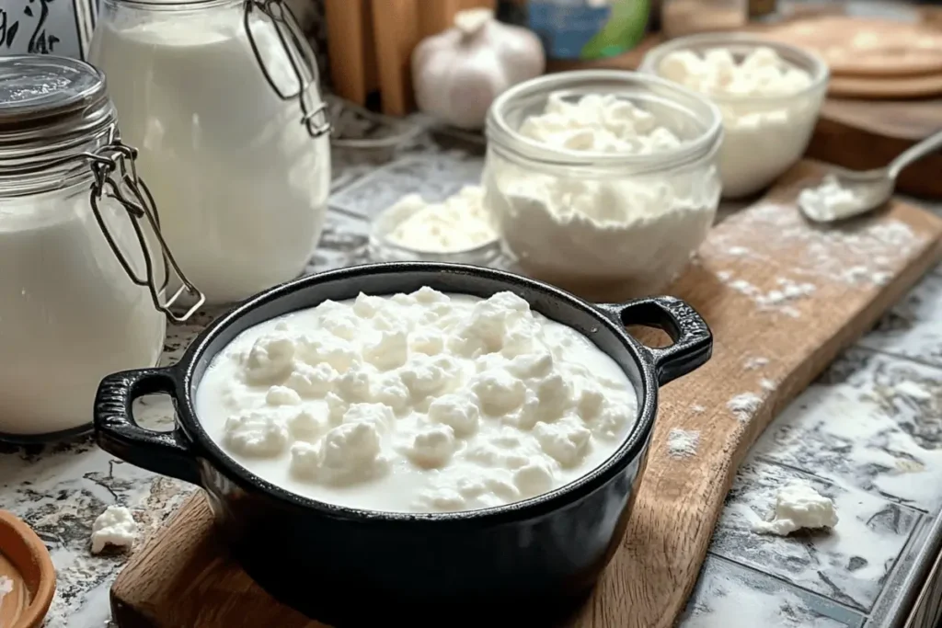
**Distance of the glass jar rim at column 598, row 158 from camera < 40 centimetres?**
no

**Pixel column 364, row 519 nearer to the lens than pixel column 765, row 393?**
yes

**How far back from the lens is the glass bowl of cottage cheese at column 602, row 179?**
79.7 centimetres

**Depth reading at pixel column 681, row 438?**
72.0 centimetres

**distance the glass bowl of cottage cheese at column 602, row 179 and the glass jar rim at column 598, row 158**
1.3 centimetres

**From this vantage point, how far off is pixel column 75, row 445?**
71.9 centimetres

